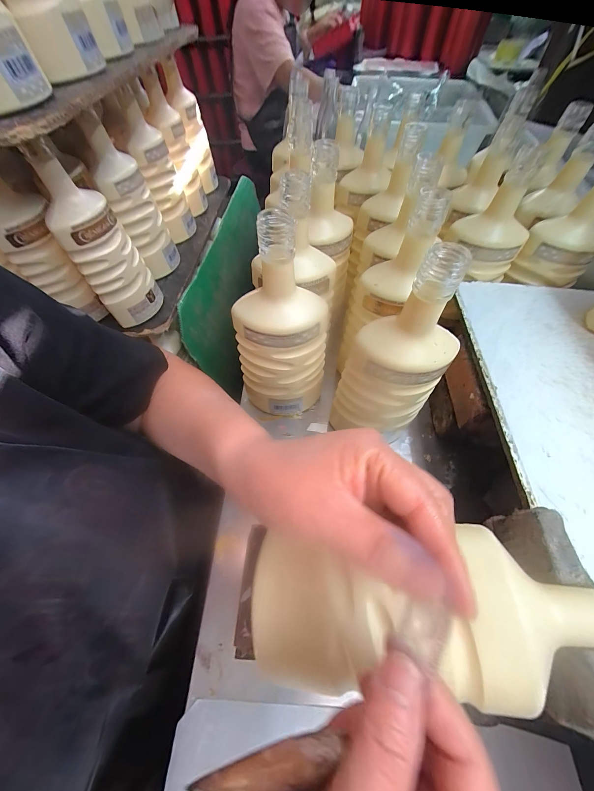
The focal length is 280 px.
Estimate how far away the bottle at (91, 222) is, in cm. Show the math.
Edge pixels: (26, 142), (151, 318)
Physical size: about 31.0 cm
Size in the image = sqrt((151 - 26)^2 + (318 - 142)^2) = 216 px
Distance = focal length * physical size / size in the image = 280 * 31.0 / 216 = 40.2 cm
